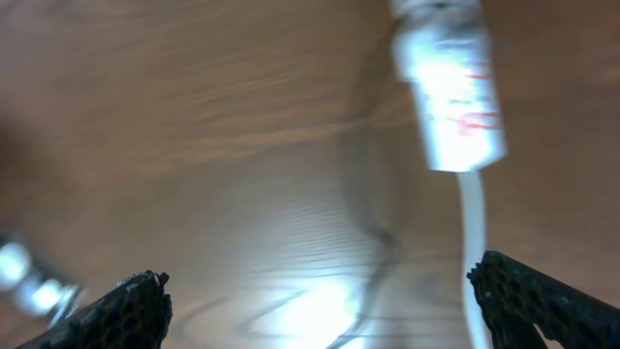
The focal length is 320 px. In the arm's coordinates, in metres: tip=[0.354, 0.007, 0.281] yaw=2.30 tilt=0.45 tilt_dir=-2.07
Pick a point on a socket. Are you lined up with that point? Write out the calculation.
Socket: pixel (451, 97)
Where the gripper would land: (347, 201)
Offset right in the picture: about 0.110 m
Offset up in the picture: about 0.116 m
Picture right, in the arm's axes = (cos(yaw), sin(yaw)) = (cos(2.30), sin(2.30)) = (-0.666, 0.746)
Picture up, in the arm's axes = (-sin(yaw), cos(yaw)) = (-0.746, -0.666)
Move = offset right * picture right + offset up * picture up = 0.110 * (-0.666, 0.746) + 0.116 * (-0.746, -0.666) = (-0.160, 0.005) m
Target = tip + move = (0.354, 0.007) + (-0.160, 0.005) = (0.194, 0.012) m
Length of the move = sqrt((-0.160)^2 + 0.005^2) = 0.160 m
Lined up (within 0.02 m)? 0.160 >= 0.02, so no
